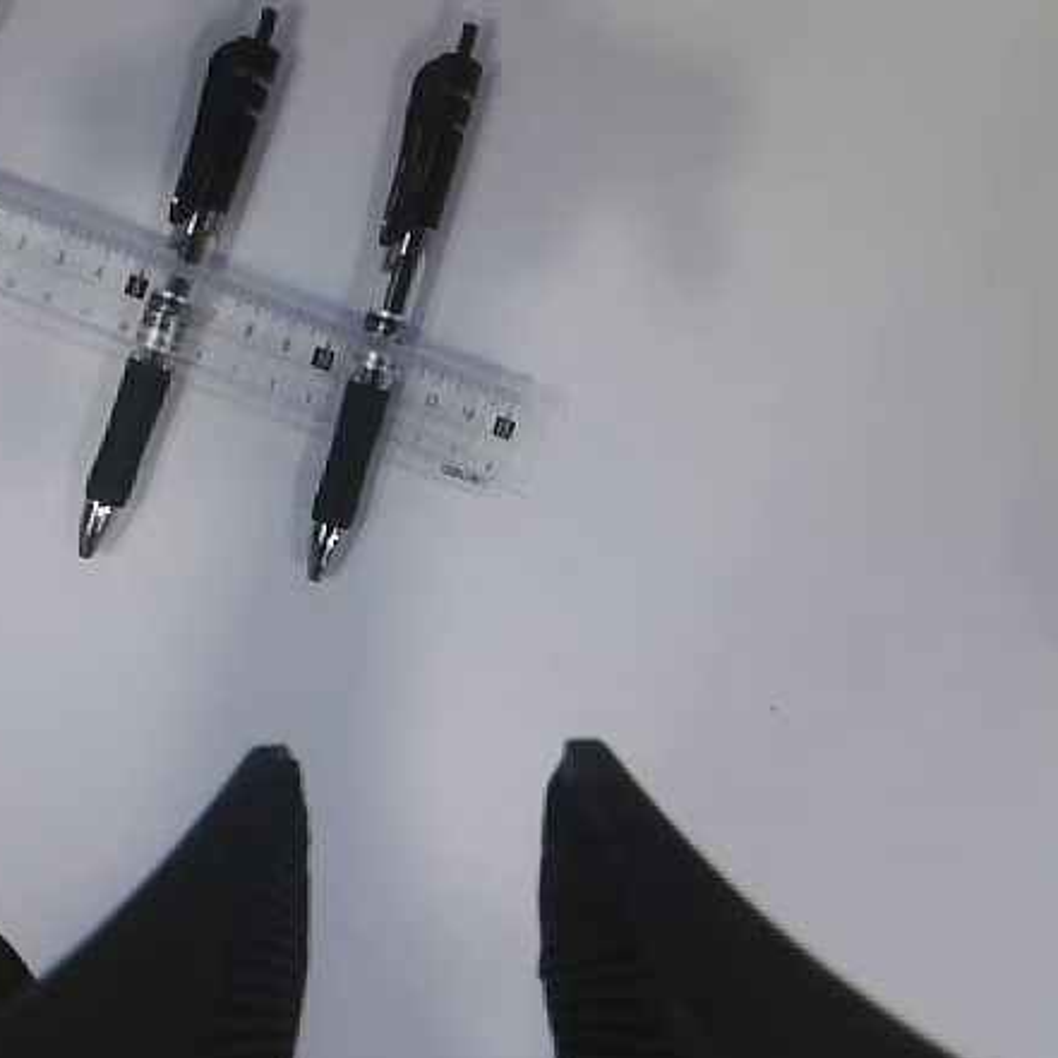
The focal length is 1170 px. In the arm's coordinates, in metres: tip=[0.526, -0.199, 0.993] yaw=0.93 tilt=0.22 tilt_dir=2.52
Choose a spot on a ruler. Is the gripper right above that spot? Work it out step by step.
Ruler: at (1, 241)
Where the gripper would land: (407, 471)
Offset right in the picture ≈ -0.104 m
Offset up in the picture ≈ 0.059 m
Picture right, in the arm's axes = (cos(yaw), sin(yaw)) = (cos(0.93), sin(0.93)) = (0.598, 0.802)
Picture up, in the arm's axes = (-sin(yaw), cos(yaw)) = (-0.802, 0.598)
Move = offset right × picture right + offset up × picture up = -0.104 × (0.598, 0.802) + 0.059 × (-0.802, 0.598) = (-0.110, -0.048) m
Goal = tip + move = (0.526, -0.199) + (-0.110, -0.048) = (0.416, -0.247) m
Distance to move = √((-0.110)² + (-0.048)²) = 0.120 m
Lined up (within 0.02 m)? 0.120 ≥ 0.02, so no
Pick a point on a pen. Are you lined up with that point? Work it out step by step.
Pen: at (442, 94)
Where the gripper would land: (407, 471)
Offset right in the picture ≈ 0.009 m
Offset up in the picture ≈ 0.095 m
Picture right, in the arm's axes = (cos(yaw), sin(yaw)) = (cos(0.93), sin(0.93)) = (0.598, 0.802)
Picture up, in the arm's axes = (-sin(yaw), cos(yaw)) = (-0.802, 0.598)
Move = offset right × picture right + offset up × picture up = 0.009 × (0.598, 0.802) + 0.095 × (-0.802, 0.598) = (-0.071, 0.064) m
Goal = tip + move = (0.526, -0.199) + (-0.071, 0.064) = (0.455, -0.135) m
Distance to move = √((-0.071)² + 0.064²) = 0.096 m
Lined up (within 0.02 m)? 0.096 ≥ 0.02, so no
